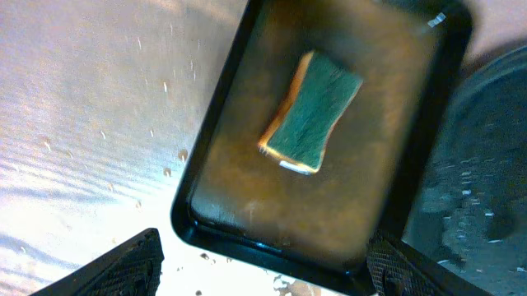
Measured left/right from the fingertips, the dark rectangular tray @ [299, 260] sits 0.032 m to the right.
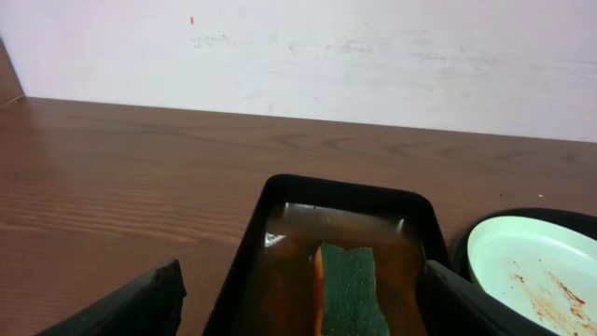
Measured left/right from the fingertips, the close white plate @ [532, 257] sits 0.248 m to the right.
